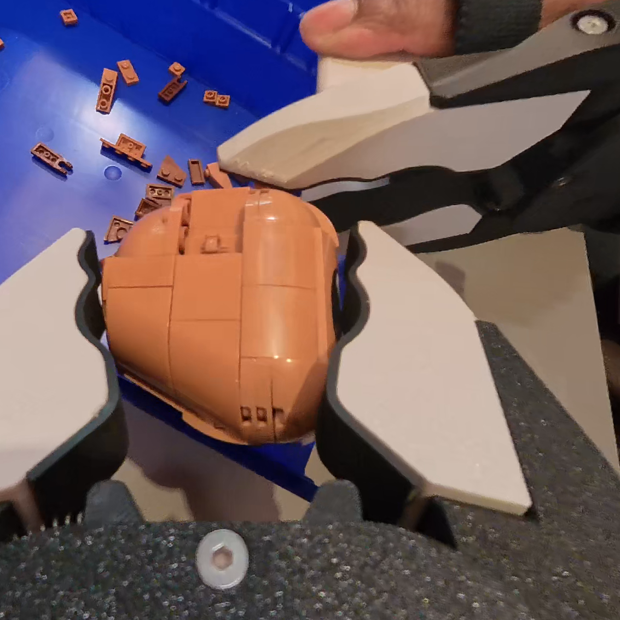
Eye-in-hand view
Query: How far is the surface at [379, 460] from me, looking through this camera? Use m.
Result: 0.072
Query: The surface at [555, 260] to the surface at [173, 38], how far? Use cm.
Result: 31.4
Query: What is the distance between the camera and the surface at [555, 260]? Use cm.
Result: 36.8
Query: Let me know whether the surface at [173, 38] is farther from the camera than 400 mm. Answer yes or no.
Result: No
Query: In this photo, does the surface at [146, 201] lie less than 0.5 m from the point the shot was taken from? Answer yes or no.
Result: Yes
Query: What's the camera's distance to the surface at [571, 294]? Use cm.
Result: 36.6
